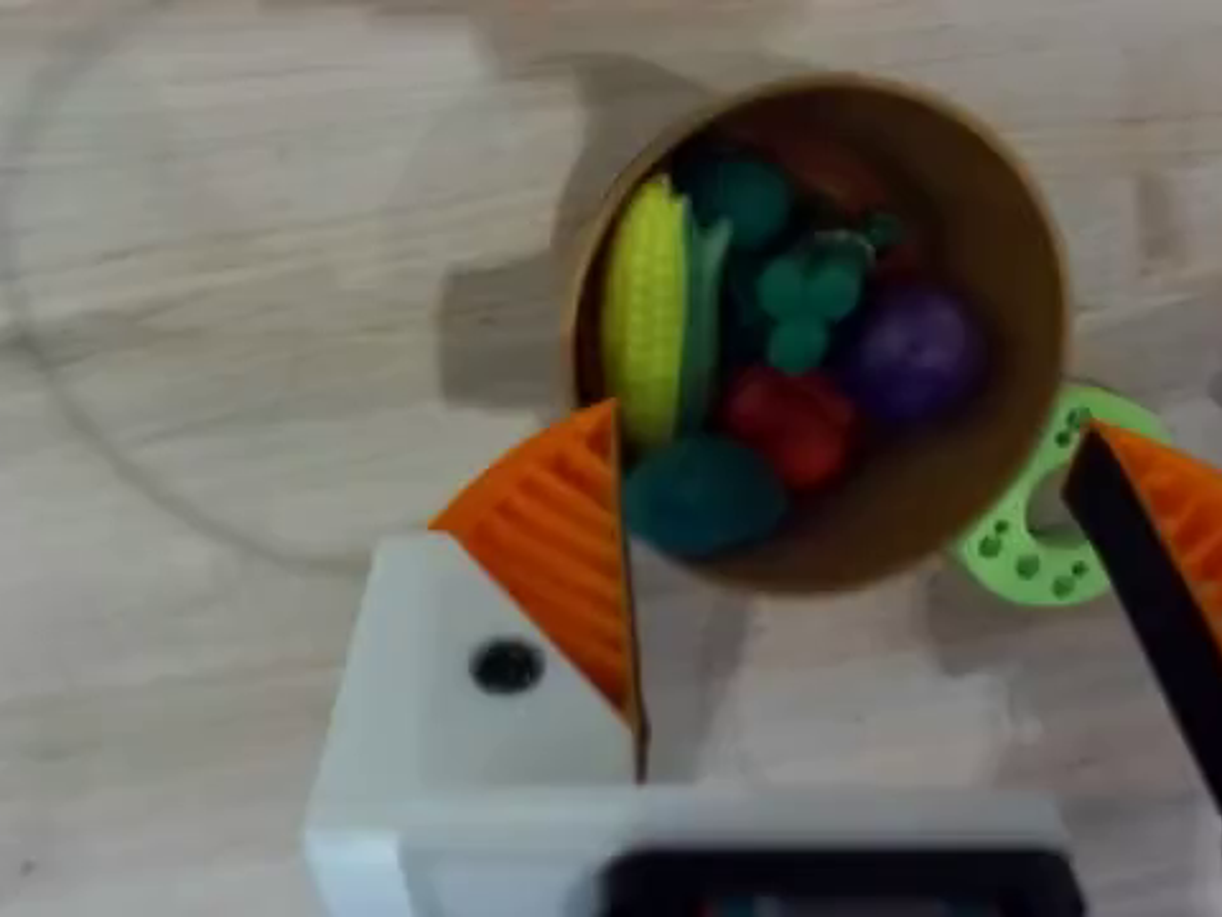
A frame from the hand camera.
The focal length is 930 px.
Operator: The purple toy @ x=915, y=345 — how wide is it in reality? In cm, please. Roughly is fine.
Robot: That'd be about 4 centimetres.
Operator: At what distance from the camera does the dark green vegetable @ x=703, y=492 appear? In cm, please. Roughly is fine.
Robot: Its depth is about 27 centimetres.
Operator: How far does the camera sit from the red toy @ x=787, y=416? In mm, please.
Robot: It's about 286 millimetres away.
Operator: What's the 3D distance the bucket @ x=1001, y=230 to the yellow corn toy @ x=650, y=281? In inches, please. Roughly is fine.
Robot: Best guess: 4 inches.
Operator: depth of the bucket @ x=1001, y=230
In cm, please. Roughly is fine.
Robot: 27 centimetres, roughly.
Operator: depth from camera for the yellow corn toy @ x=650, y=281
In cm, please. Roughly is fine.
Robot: The camera is 24 centimetres from the yellow corn toy @ x=650, y=281.
